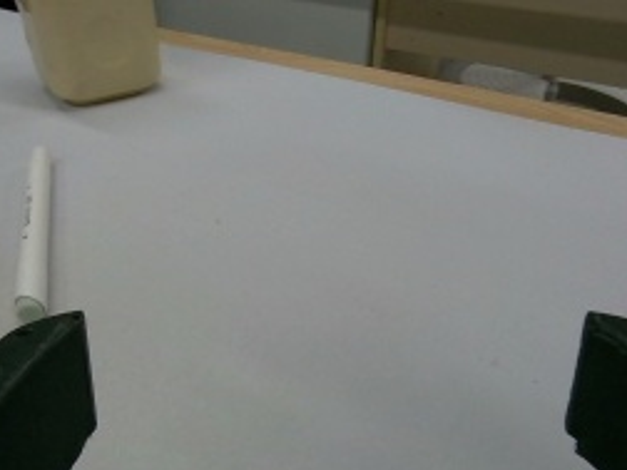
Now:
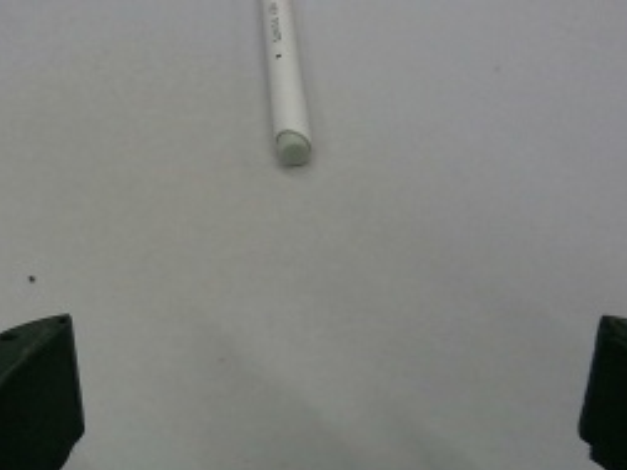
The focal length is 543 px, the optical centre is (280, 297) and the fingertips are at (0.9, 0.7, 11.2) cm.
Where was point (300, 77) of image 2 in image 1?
[44, 251]
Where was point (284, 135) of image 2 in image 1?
[20, 300]
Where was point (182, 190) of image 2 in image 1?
out of view
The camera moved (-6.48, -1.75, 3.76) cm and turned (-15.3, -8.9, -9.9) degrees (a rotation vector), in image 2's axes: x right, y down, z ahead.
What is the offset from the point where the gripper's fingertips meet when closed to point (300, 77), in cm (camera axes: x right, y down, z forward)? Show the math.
Match in image 1: (44, 251)
Lens distortion: small
With the camera's turn undone = (44, 251) rotated by (15.3, 8.9, 9.9) degrees = (150, 71)
Parallax in x = 150 - 300 = -150 px
Pixels from centre = 150 - 280 = -130 px
Depth = (focal length * move right - pixels from centre * move ahead) / parallax = (543 * (-6.48) - (-130) * 3.76) / (-150) = (-3518.64 - (-488.8)) / (-150) = -3029.84 / (-150) = 20.2 cm
Right of the camera = (x - centre x) * depth / focal length = (300 - 280) * 20.2 / 543 = 0.7 cm
Down from the camera = (y - centre y) * depth / focal length = (77 - 297) * 20.2 / 543 = -8.2 cm
From the fingertips = (right, down, depth) - fingertips = (0.7, -8.2, 20.2) - (0.9, 0.7, 11.2) = (-0.2, -8.9, 9.0) cm
Between the fingers? no
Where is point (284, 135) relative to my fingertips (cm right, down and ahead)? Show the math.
Match in image 1: (20, 300)
Lens distortion: small
With the camera's turn undone = (20, 300) rotated by (15.3, 8.9, 9.9) degrees = (124, 119)
Parallax in x = 124 - 284 = -160 px
Pixels from centre = 124 - 280 = -156 px
Depth = (focal length * move right - pixels from centre * move ahead) / parallax = (543 * (-6.48) - (-156) * 3.76) / (-160) = (-3518.64 - (-586.56)) / (-160) = -2932.08 / (-160) = 18.3 cm
Right of the camera = (x - centre x) * depth / focal length = (284 - 280) * 18.3 / 543 = 0.1 cm
Down from the camera = (y - centre y) * depth / focal length = (135 - 297) * 18.3 / 543 = -5.5 cm
From the fingertips = (right, down, depth) - fingertips = (0.1, -5.5, 18.3) - (0.9, 0.7, 11.2) = (-0.8, -6.2, 7.1) cm
Between the fingers? no
